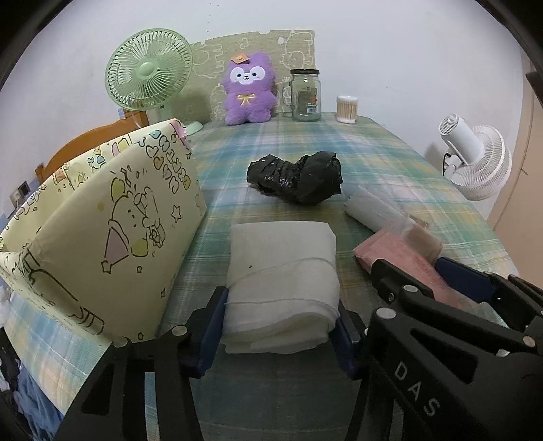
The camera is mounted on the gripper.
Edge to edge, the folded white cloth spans 2.2 in.
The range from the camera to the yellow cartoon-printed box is 3.0 in.
